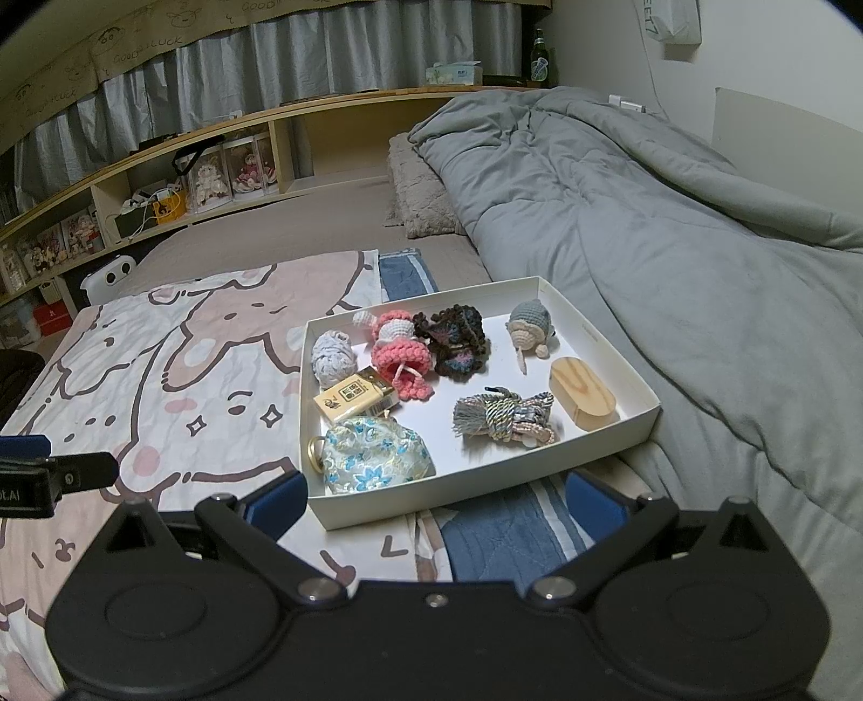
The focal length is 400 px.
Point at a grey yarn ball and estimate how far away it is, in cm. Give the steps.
Location: (333, 359)
Opposite edges: (312, 367), (352, 350)
Span in the image = sqrt((352 - 312)^2 + (367 - 350)^2) = 43 px
Actual span ≈ 5.1 cm
Depth = focal length * actual span / span in the image = 400 * 5.1 / 43 = 47.4 cm
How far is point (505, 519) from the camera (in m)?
0.313
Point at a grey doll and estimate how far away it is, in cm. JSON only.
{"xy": [532, 327], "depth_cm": 44.6}
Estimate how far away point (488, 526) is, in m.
0.307
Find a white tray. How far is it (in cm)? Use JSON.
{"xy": [604, 335], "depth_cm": 42.3}
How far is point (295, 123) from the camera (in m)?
1.175
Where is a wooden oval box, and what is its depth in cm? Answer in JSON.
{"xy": [583, 402], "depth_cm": 36.9}
